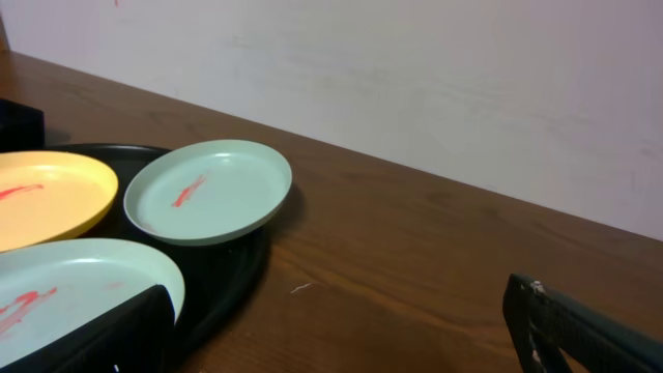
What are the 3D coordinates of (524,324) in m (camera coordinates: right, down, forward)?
(0.051, 0.036, 0.086)

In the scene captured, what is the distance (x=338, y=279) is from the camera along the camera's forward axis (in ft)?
1.119

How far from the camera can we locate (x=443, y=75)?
532mm

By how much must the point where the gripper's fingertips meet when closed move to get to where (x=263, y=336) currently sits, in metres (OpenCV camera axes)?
(-0.052, 0.088, 0.176)

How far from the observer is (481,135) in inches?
21.72

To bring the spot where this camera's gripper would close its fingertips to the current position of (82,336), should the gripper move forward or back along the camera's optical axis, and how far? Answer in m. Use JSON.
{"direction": "back", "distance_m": 0.029}

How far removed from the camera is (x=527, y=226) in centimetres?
50.0

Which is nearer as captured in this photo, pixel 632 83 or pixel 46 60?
pixel 632 83

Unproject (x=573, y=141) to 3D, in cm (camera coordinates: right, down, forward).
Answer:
(37.8, -6.7, 51.3)

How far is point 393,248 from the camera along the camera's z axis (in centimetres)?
40.1

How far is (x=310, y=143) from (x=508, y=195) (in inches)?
14.22

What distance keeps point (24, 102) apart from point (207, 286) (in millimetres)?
553

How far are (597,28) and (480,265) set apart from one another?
0.361m

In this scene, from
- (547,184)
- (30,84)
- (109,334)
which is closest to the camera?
(109,334)

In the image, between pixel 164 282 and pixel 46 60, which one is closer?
pixel 164 282

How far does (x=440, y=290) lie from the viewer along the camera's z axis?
0.351m

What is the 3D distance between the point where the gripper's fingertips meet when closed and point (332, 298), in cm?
23.5

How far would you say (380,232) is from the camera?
42.4 cm

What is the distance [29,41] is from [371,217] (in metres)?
0.908

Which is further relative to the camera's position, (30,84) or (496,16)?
(30,84)

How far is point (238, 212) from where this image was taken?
37.2cm

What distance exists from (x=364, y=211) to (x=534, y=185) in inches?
12.36

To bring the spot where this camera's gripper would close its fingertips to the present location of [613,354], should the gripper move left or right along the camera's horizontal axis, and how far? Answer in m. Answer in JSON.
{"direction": "right", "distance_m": 0.052}

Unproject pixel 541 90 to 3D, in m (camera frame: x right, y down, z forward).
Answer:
(0.318, -0.141, 0.498)

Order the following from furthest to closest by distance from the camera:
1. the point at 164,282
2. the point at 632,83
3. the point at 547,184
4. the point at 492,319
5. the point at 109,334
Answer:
1. the point at 547,184
2. the point at 632,83
3. the point at 492,319
4. the point at 164,282
5. the point at 109,334

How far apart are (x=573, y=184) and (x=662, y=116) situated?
0.139 meters

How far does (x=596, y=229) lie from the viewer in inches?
20.75
